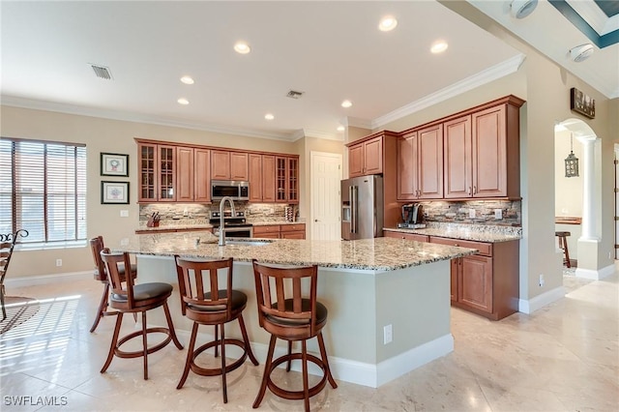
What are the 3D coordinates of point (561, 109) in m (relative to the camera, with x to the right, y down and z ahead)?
(3.39, -1.29, 3.53)

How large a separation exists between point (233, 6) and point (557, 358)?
13.0 ft

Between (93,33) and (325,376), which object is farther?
(93,33)

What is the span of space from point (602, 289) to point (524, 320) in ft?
6.93

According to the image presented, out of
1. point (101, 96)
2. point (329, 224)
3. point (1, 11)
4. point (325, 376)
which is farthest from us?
point (329, 224)

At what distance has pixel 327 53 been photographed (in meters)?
2.89

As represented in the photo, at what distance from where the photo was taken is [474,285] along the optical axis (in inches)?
117

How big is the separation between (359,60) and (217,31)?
1.54 m

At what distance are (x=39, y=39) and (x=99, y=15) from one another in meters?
0.92

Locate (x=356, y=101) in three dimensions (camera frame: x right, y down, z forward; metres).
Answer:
(0.75, -1.68, 4.19)

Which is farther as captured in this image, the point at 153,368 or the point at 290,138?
the point at 290,138

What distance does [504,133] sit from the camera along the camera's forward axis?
2.95m

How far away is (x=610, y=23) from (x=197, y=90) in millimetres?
5307

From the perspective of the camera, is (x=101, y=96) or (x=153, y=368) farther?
(x=101, y=96)

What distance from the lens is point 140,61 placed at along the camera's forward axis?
3.05 m

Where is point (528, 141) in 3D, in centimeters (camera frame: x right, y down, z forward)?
(257, -75, 307)

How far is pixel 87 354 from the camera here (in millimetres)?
2289

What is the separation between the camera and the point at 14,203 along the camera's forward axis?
422cm

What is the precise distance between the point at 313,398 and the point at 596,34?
5115 mm

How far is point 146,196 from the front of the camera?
4.83m

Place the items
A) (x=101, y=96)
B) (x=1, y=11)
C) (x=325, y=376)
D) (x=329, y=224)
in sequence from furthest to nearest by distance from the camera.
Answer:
(x=329, y=224) > (x=101, y=96) > (x=1, y=11) > (x=325, y=376)

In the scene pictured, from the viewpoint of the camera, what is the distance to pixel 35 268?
4.26m

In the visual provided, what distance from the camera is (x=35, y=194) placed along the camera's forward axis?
4.36m
